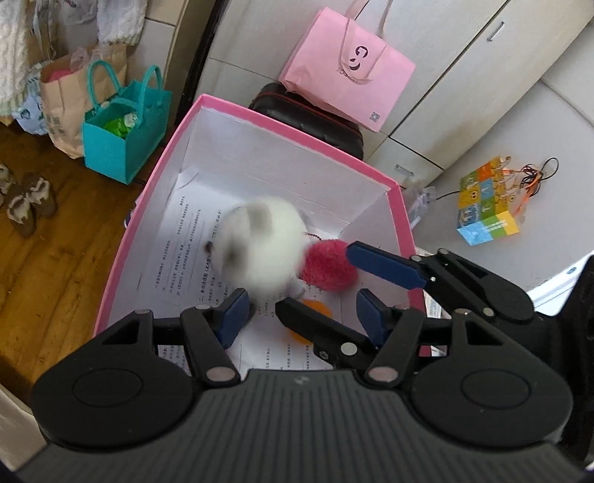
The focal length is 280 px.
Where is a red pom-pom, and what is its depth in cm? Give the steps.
Pixel: (329, 270)
Opposite edges: (325, 290), (337, 239)
Apparent size = sqrt((337 - 325)^2 + (290 - 239)^2) = 52 px
True size ≈ 5.3 cm
Depth = focal length * true size / apparent size = 280 * 5.3 / 52 = 28.5 cm
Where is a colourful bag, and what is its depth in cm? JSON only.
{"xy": [341, 66], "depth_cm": 65.3}
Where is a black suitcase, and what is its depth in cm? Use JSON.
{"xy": [275, 103], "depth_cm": 70.0}
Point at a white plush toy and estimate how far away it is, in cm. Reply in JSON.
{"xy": [254, 227], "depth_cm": 19.9}
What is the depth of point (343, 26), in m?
0.598
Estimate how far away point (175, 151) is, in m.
0.179
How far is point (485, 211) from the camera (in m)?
0.729
